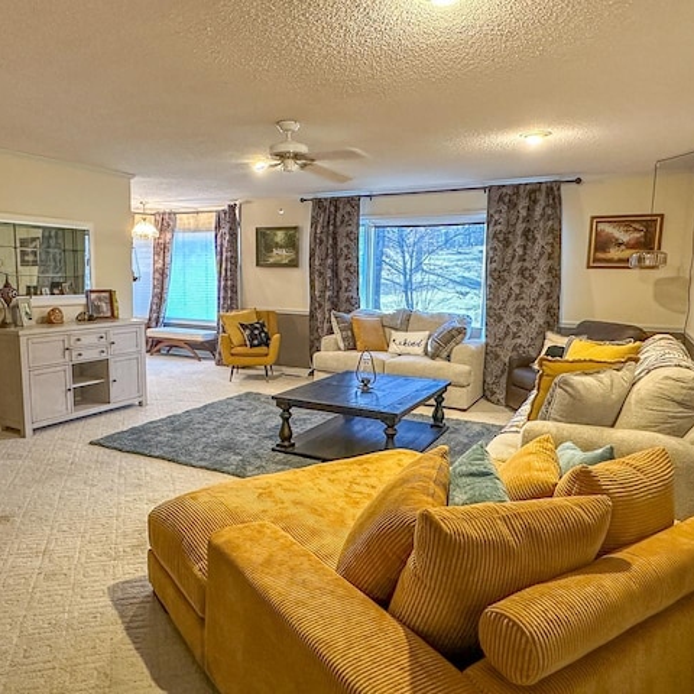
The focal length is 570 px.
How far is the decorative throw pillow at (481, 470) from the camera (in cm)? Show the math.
Endpoints: (478, 442), (478, 504)
Physical size ≈ 17.0 cm
Apparent size = 504 - 442 = 62 px
Distance from the camera = focal length · physical size / apparent size = 570 · 17.0 / 62 = 156.3 cm
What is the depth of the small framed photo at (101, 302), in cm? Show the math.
Endpoints: (85, 303), (117, 303)
Physical size ≈ 29.3 cm
Apparent size = 117 - 85 = 32 px
Distance from the camera = focal length · physical size / apparent size = 570 · 29.3 / 32 = 521.9 cm
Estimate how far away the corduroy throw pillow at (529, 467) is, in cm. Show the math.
Endpoints: (541, 435), (541, 498)
Physical size ≈ 18.1 cm
Apparent size = 498 - 435 = 63 px
Distance from the camera = focal length · physical size / apparent size = 570 · 18.1 / 63 = 163.8 cm
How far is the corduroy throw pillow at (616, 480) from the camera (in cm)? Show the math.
Endpoints: (555, 496), (674, 468)
Physical size ≈ 30.8 cm
Apparent size = √((674 - 555)² + (496 - 468)²) = 122 px
Distance from the camera = focal length · physical size / apparent size = 570 · 30.8 / 122 = 143.9 cm
